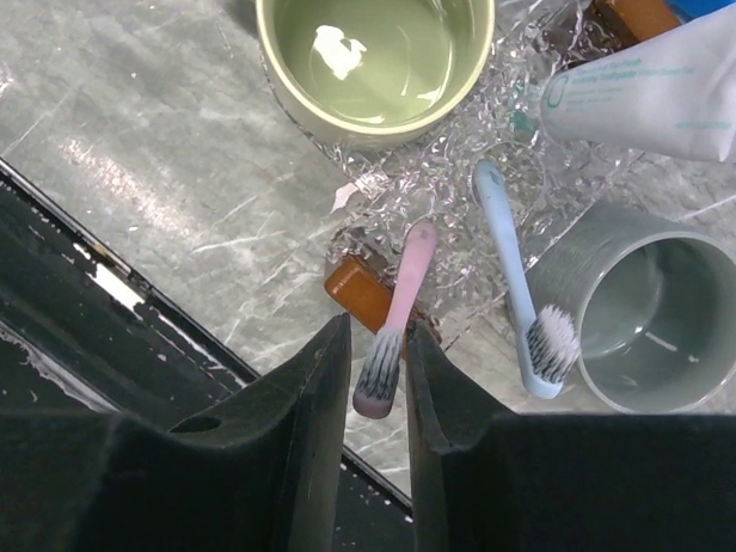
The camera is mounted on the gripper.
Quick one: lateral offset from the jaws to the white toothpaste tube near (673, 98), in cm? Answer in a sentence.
The left-right offset of the white toothpaste tube near (673, 98) with respect to the end effector is 9.3cm to the right.
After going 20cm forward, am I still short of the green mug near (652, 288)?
No
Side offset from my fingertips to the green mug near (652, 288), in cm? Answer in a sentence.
The side-to-side move that centers the gripper on the green mug near (652, 288) is 16.5cm to the right.
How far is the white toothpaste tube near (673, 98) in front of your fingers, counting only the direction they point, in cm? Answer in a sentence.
For the fingertips to be even with the white toothpaste tube near (673, 98), the arm must advance 6.3cm.
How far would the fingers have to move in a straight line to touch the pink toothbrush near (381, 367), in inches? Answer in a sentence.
The gap from the gripper tips to the pink toothbrush near (381, 367) is around 0.7in.
